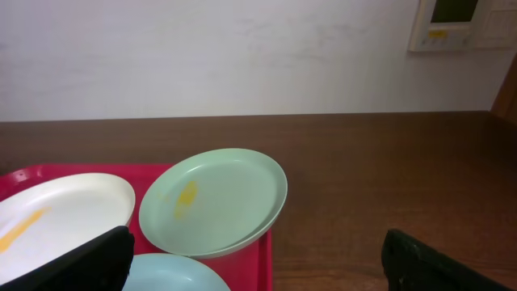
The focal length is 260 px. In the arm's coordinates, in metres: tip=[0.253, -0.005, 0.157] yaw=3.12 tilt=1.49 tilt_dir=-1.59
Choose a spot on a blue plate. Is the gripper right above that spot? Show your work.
Blue plate: pixel (162, 272)
Spot straight below the gripper: below the image
Offset right in the image ~ -0.097 m
Offset up in the image ~ 0.098 m
Image right, in the arm's axes = (cos(yaw), sin(yaw)) = (cos(3.12), sin(3.12)) = (-1.000, 0.022)
Image up, in the arm's axes = (-sin(yaw), cos(yaw)) = (-0.022, -1.000)
Move = offset right * image right + offset up * image up = -0.097 * (-1.000, 0.022) + 0.098 * (-0.022, -1.000) = (0.095, -0.100) m
Target = tip + move = (0.253, -0.005) + (0.095, -0.100) = (0.348, -0.105) m
Length of the move = sqrt(0.095**2 + (-0.100)**2) = 0.138 m
Lined up (within 0.02 m)? 0.138 >= 0.02, so no
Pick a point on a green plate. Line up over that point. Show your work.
Green plate: pixel (212, 202)
Spot straight below the gripper: below the image
Offset right in the image ~ -0.062 m
Offset up in the image ~ 0.201 m
Image right, in the arm's axes = (cos(yaw), sin(yaw)) = (cos(3.12), sin(3.12)) = (-1.000, 0.022)
Image up, in the arm's axes = (-sin(yaw), cos(yaw)) = (-0.022, -1.000)
Move = offset right * image right + offset up * image up = -0.062 * (-1.000, 0.022) + 0.201 * (-0.022, -1.000) = (0.058, -0.202) m
Target = tip + move = (0.253, -0.005) + (0.058, -0.202) = (0.311, -0.207) m
Length of the move = sqrt(0.058**2 + (-0.202)**2) = 0.210 m
Lined up already (within 0.02 m)? 0.210 >= 0.02, so no
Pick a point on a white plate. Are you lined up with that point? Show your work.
White plate: pixel (60, 213)
Spot straight below the gripper: below the image
Offset right in the image ~ -0.265 m
Offset up in the image ~ 0.188 m
Image right, in the arm's axes = (cos(yaw), sin(yaw)) = (cos(3.12), sin(3.12)) = (-1.000, 0.022)
Image up, in the arm's axes = (-sin(yaw), cos(yaw)) = (-0.022, -1.000)
Move = offset right * image right + offset up * image up = -0.265 * (-1.000, 0.022) + 0.188 * (-0.022, -1.000) = (0.261, -0.194) m
Target = tip + move = (0.253, -0.005) + (0.261, -0.194) = (0.514, -0.199) m
Length of the move = sqrt(0.261**2 + (-0.194)**2) = 0.325 m
Lined up (within 0.02 m)? 0.325 >= 0.02, so no
